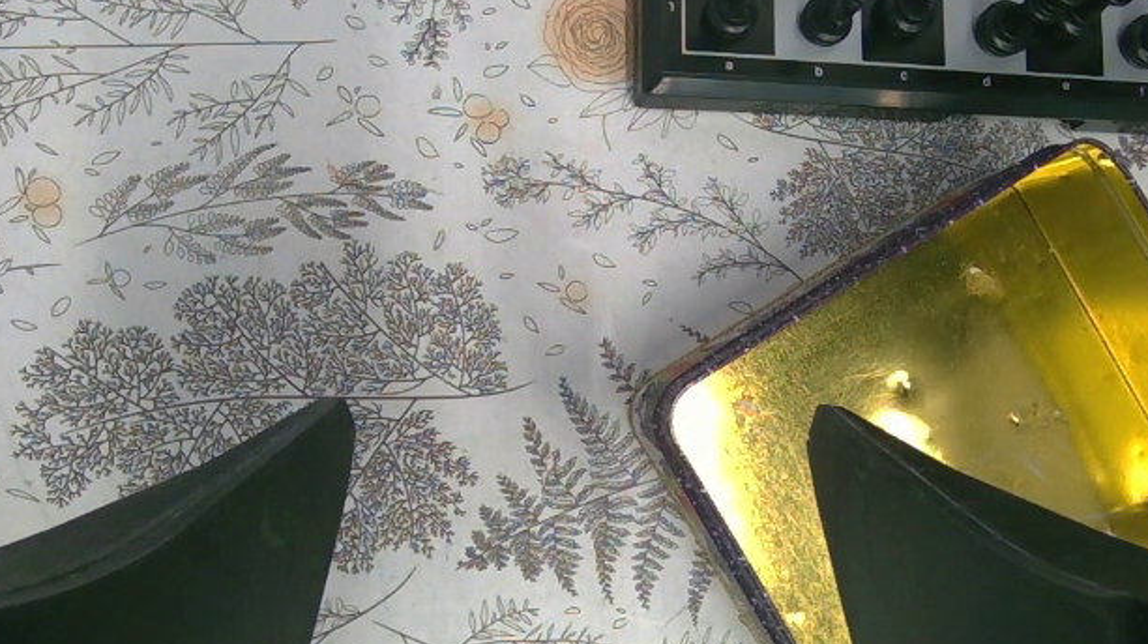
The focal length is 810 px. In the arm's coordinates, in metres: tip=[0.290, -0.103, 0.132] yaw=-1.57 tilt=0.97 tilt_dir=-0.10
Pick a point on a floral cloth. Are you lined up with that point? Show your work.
Floral cloth: at (236, 165)
Spot straight below the gripper: (536, 409)
Error right in the picture ~ -0.100 m
Error up in the picture ~ 0.080 m
Picture right, in the arm's axes = (cos(yaw), sin(yaw)) = (cos(-1.57), sin(-1.57)) = (0.001, -1.000)
Picture up, in the arm's axes = (-sin(yaw), cos(yaw)) = (1.000, 0.001)
Move = error right * picture right + error up * picture up = -0.100 * (0.001, -1.000) + 0.080 * (1.000, 0.001) = (0.080, 0.100) m
New position = tip + move = (0.290, -0.103) + (0.080, 0.100) = (0.370, -0.003) m
Length of the move = sqrt(0.080**2 + 0.100**2) = 0.128 m
Lined up (within 0.02 m)? 0.128 >= 0.02, so no
